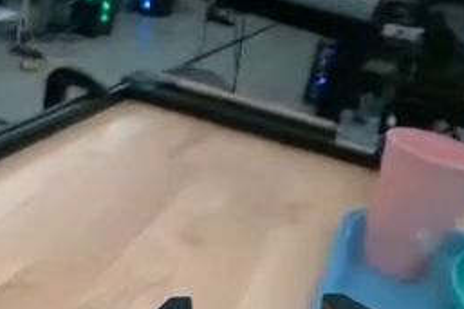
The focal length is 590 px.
Can you estimate how long the cup at (432, 172) is? Answer in a sentence.
The longest side of the cup at (432, 172) is approximately 4.8 inches.
Planning a pinch grasp on the cup at (432, 172): how wide is it? Answer in a sentence.
The span of the cup at (432, 172) from edge to edge is 2.6 inches.
distance from camera to the cup at (432, 172)? Answer in a sentence.
The camera's distance to the cup at (432, 172) comes out to 16.9 inches.
